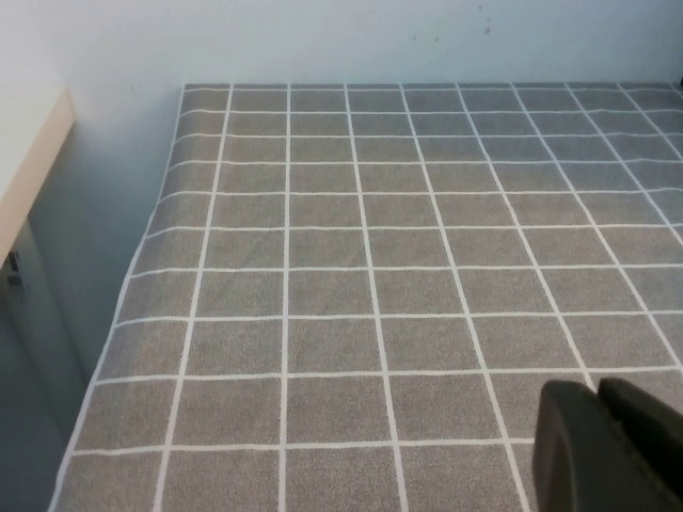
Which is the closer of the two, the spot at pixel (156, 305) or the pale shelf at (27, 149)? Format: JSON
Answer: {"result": "spot at pixel (156, 305)"}
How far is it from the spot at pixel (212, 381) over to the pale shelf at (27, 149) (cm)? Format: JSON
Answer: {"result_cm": 28.6}
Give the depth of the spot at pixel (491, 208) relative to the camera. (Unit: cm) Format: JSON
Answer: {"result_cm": 43.5}
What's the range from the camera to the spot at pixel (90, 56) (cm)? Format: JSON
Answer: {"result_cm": 55.8}
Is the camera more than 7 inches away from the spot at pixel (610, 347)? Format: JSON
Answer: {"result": true}
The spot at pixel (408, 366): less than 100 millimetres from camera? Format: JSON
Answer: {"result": false}
